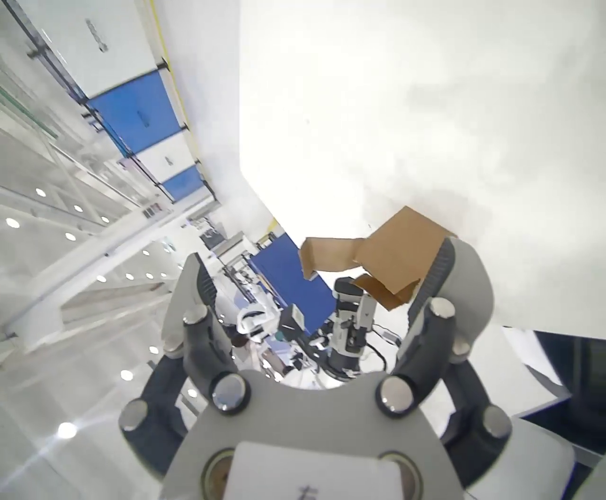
[request] Does the carton at pixel (401,251) or the spot at (528,147) sit farther from the camera?
[reply] carton at pixel (401,251)
[request] The carton at pixel (401,251) and the spot at (345,168): distance (cm)? No need to be exact. Digits only.
[reply] 16
[request] From the camera, how far is the spot at (246,41) (cm)? No need to be exact. Digits only.
[reply] 35
[request] At what distance from the camera does the spot at (195,63) appear (cm)? No need to be exact. Digits only.
[reply] 229
[request] How far does the camera sit from the spot at (553,435) (cm)? No need to be exact. Digits only.
[reply] 40
[request] So which is further, the spot at (345,168) or the spot at (356,29)?
[reply] spot at (345,168)
[request] How far does the spot at (272,316) lie from the point of view of this shot (cm)? No need to be exact. Digits only.
[reply] 222
[request] How far are the spot at (553,435) and the spot at (356,29) from each other (cm)? No need to be exact. Digits only.
[reply] 76
